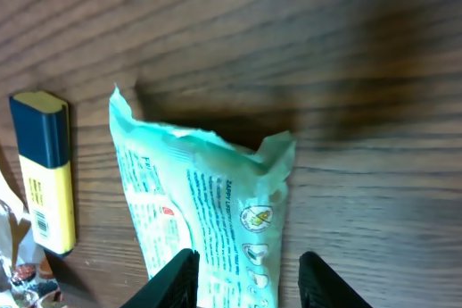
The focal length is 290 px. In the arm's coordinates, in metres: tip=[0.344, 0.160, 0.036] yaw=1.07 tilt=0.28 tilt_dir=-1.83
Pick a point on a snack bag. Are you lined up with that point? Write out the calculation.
Snack bag: pixel (204, 187)
Spot straight below the gripper: (264, 226)
Gap right in the image ≈ -0.024 m
Gap up in the image ≈ 0.014 m
Image right, in the arm's axes = (cos(yaw), sin(yaw)) = (cos(1.07), sin(1.07)) = (0.480, 0.877)
Image up, in the arm's axes = (-sin(yaw), cos(yaw)) = (-0.877, 0.480)
Move = gap right × image right + gap up × image up = -0.024 × (0.480, 0.877) + 0.014 × (-0.877, 0.480) = (-0.024, -0.014) m
Target = tip + move = (0.344, 0.160) + (-0.024, -0.014) = (0.320, 0.146) m
Distance to move = √((-0.024)² + (-0.014)²) = 0.028 m
Lined up (within 0.02 m)? 0.028 ≥ 0.02, so no
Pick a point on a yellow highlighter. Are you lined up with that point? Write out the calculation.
Yellow highlighter: pixel (40, 111)
Spot straight below the gripper: (264, 226)
Gap right in the image ≈ -0.110 m
Gap up in the image ≈ 0.032 m
Image right, in the arm's axes = (cos(yaw), sin(yaw)) = (cos(1.07), sin(1.07)) = (0.480, 0.877)
Image up, in the arm's axes = (-sin(yaw), cos(yaw)) = (-0.877, 0.480)
Move = gap right × image right + gap up × image up = -0.110 × (0.480, 0.877) + 0.032 × (-0.877, 0.480) = (-0.081, -0.081) m
Target = tip + move = (0.344, 0.160) + (-0.081, -0.081) = (0.263, 0.079) m
Distance to move = √((-0.081)² + (-0.081)²) = 0.115 m
Lined up (within 0.02 m)? 0.115 ≥ 0.02, so no
